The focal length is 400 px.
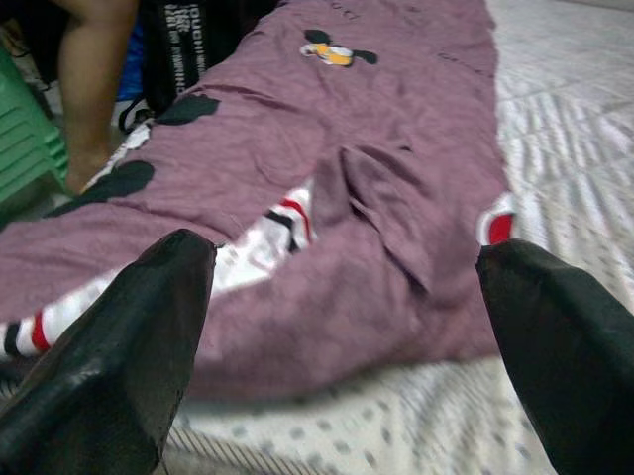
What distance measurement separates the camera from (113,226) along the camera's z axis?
1.054ft

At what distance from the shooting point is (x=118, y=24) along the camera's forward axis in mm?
788

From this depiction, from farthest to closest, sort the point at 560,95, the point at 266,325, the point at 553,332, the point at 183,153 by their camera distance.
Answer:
the point at 560,95 → the point at 183,153 → the point at 266,325 → the point at 553,332

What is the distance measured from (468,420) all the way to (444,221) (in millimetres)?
130

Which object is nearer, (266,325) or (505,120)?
(266,325)

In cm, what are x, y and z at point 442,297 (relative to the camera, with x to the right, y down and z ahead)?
(8.3, 4.2, 26.5)

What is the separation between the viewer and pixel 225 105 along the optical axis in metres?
0.499

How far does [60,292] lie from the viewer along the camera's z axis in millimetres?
241

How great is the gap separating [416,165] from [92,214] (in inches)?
10.27

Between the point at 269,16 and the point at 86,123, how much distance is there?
44.4 centimetres

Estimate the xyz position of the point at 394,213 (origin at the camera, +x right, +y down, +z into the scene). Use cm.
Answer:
(5.1, -1.3, 26.3)

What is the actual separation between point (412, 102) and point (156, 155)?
31.6cm

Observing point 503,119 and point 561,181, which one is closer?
point 561,181

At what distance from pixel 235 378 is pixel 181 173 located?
0.742 feet

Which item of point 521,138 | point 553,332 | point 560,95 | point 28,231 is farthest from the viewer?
point 560,95

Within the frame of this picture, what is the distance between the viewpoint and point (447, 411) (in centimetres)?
26.5

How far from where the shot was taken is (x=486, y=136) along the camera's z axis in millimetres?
490

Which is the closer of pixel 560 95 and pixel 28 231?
pixel 28 231

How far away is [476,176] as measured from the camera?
1.285 feet

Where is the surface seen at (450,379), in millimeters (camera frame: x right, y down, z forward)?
(93, 102, 281)

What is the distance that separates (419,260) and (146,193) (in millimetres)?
247

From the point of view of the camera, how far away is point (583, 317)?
6.4cm

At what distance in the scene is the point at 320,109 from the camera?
50.8cm
